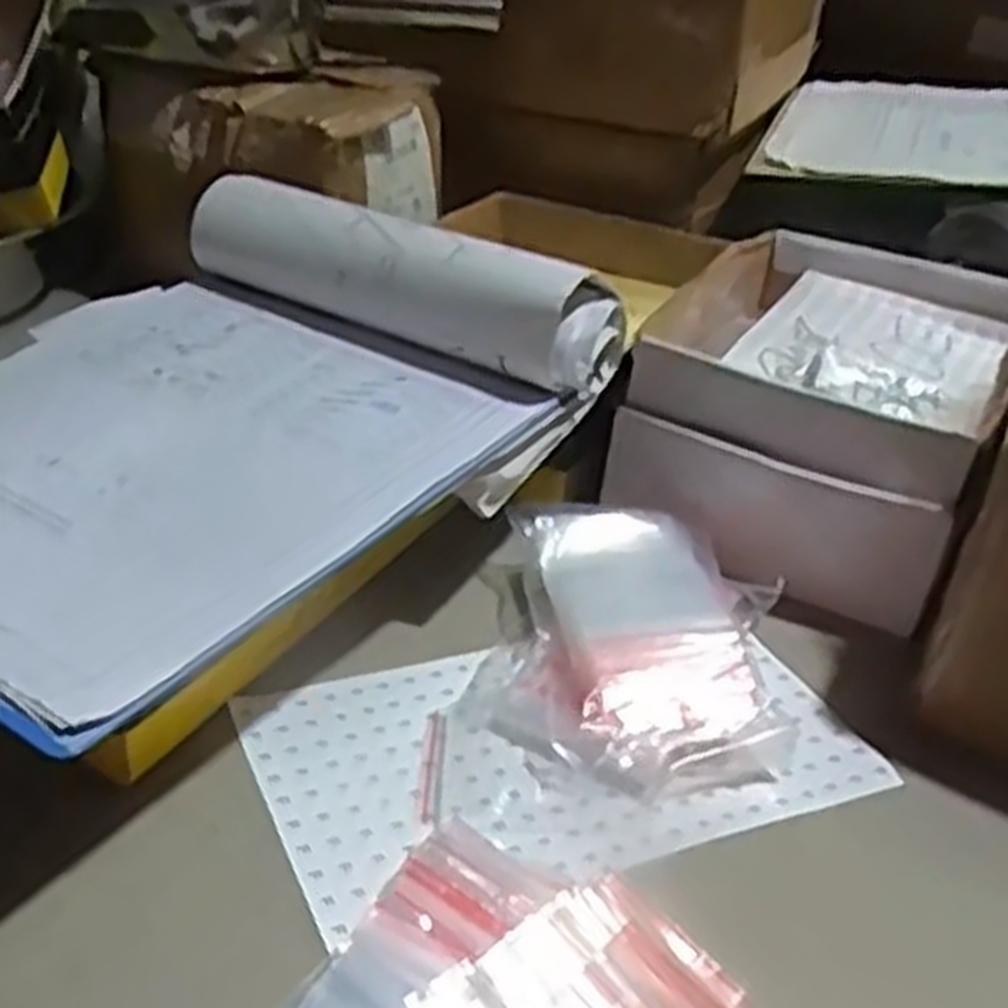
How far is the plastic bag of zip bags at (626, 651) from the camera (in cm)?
49.3
